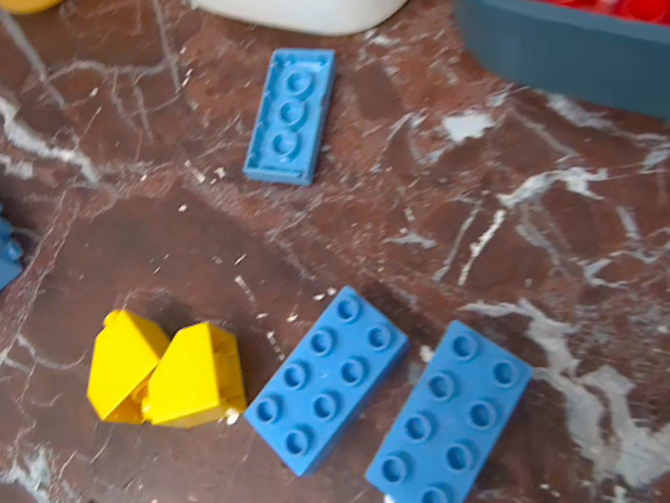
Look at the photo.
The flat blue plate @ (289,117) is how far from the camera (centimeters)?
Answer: approx. 27.6 centimeters
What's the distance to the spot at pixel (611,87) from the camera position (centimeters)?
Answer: approx. 22.7 centimeters
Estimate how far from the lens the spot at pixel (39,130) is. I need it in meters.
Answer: approx. 0.316 meters
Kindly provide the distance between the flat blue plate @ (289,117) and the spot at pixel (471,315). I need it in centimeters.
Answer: approx. 12.2 centimeters
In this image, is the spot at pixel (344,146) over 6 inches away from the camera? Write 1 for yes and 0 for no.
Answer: 1
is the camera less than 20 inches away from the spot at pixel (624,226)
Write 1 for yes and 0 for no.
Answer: 1
